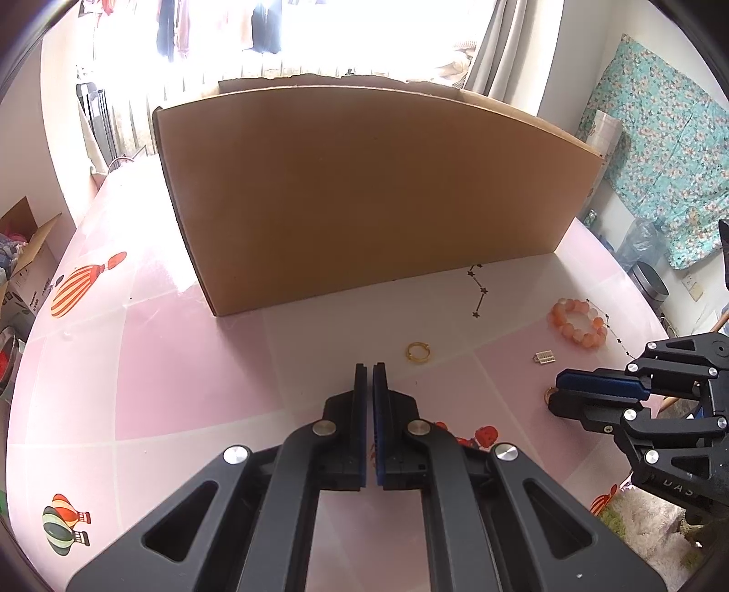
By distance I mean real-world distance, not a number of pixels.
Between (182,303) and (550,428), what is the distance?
21.7 centimetres

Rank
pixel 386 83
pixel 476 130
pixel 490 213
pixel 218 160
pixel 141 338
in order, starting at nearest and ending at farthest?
pixel 218 160 → pixel 476 130 → pixel 141 338 → pixel 490 213 → pixel 386 83

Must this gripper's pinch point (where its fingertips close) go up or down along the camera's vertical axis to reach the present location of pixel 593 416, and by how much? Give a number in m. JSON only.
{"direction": "down", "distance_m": 0.019}

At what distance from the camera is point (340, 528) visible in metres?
0.081

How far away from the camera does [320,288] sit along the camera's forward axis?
149 mm

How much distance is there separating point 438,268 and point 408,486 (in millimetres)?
137

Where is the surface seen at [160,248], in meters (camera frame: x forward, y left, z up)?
(0.168, 0.155, 0.043)

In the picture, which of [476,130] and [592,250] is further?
[592,250]

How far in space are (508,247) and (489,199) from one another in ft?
0.205

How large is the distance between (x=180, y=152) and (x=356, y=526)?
0.486 feet

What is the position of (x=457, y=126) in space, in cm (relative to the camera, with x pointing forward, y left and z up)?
(9.5, -3.9, 7.5)

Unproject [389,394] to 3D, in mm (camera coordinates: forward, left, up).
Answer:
(95, -9, -31)

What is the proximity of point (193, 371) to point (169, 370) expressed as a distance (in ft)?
0.048

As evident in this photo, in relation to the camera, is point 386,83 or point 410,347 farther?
point 386,83

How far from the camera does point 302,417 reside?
11.0cm

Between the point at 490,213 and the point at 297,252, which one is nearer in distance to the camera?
the point at 297,252

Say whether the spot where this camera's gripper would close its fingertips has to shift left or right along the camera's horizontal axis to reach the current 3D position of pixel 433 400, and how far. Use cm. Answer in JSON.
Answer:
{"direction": "right", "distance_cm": 3.2}

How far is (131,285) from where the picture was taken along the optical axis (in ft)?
0.466

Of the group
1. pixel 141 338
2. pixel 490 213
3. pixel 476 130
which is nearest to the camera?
pixel 476 130

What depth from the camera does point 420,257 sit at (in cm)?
15.9

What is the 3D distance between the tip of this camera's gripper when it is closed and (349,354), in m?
0.014

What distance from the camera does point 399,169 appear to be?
0.106m

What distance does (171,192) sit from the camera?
3.05 inches

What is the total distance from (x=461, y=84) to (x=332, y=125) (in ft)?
5.232

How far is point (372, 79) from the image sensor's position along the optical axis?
8.67 inches

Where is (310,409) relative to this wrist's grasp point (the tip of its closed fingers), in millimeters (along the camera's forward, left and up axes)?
(-17, 23, -10)

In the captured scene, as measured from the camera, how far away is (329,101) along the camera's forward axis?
74 mm
